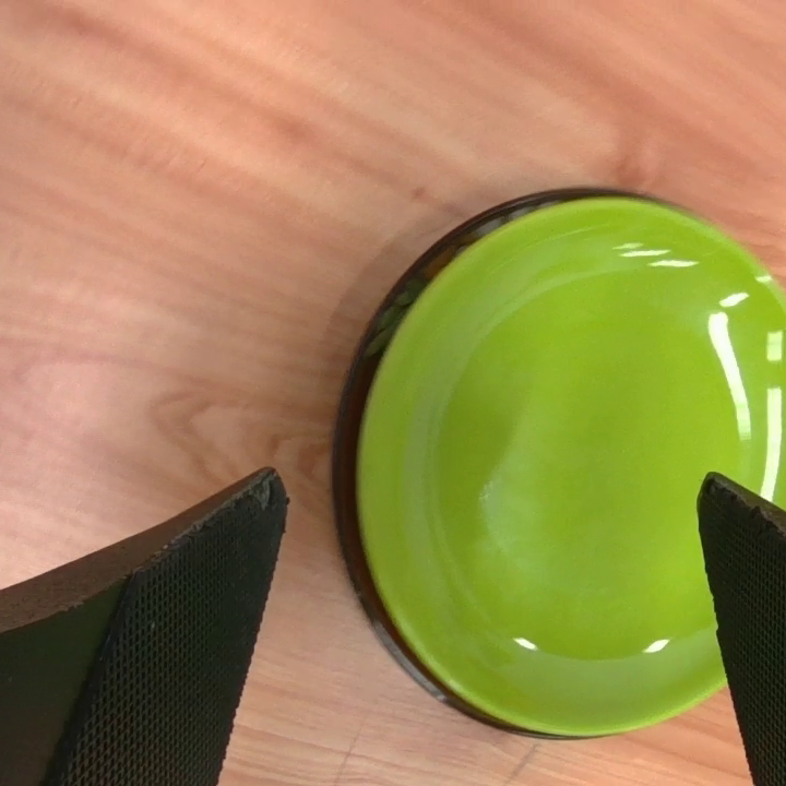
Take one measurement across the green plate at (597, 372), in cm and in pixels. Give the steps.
Real size ≈ 14.8 cm
Edge pixels: (446, 689), (726, 237)
Apparent size = √((726 - 446)² + (689 - 237)²) = 532 px
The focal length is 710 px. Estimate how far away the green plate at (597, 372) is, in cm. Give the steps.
Depth = focal length × real size / apparent size = 710 × 14.8 / 532 = 19.8 cm
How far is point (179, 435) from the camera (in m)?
0.184
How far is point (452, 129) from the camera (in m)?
0.207
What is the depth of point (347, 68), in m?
0.196
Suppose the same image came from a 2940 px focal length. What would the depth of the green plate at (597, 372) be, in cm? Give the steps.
Depth = focal length × real size / apparent size = 2940 × 14.8 / 532 = 81.8 cm
